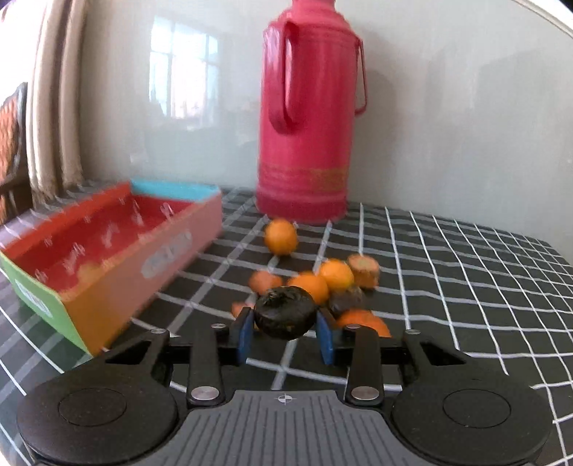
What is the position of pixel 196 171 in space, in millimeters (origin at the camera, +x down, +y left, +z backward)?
(-135, 196, -566)

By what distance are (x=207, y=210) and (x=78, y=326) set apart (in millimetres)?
190

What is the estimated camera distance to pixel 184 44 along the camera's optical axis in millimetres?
459

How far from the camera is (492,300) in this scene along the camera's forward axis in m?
0.235

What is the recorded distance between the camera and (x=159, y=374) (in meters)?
0.066

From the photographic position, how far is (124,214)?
0.355 metres

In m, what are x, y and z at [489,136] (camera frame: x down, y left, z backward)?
(-0.190, -0.385, -0.387)

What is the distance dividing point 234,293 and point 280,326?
0.129 metres

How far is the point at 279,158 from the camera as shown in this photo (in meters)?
0.368

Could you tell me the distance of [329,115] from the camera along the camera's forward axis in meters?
0.336

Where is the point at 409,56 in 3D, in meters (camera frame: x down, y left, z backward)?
(-0.321, -0.221, -0.378)

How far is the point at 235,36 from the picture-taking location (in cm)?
43.5

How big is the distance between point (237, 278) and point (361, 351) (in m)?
0.196

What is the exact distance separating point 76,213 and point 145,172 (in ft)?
1.185

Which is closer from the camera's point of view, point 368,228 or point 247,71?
point 368,228

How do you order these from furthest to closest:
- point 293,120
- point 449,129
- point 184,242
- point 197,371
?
point 449,129 → point 293,120 → point 184,242 → point 197,371

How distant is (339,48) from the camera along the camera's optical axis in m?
0.295

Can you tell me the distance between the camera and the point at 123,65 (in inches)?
19.74

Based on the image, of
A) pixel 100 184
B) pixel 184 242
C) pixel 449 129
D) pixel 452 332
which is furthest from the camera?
pixel 100 184

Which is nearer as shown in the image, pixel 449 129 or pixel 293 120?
pixel 293 120

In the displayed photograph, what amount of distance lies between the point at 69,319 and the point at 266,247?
22.6 cm

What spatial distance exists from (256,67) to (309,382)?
0.516 metres

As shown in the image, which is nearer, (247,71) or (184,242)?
(184,242)
